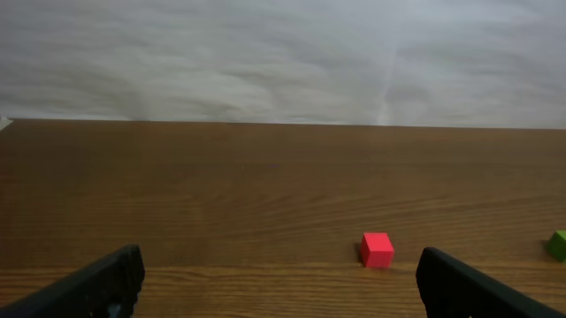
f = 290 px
### How far does the hand need to go straight ahead to be even with the red cube in cm?
approximately 15.9 cm

### I need to line up with the red cube. How far sideways in cm?
right by 9.5 cm

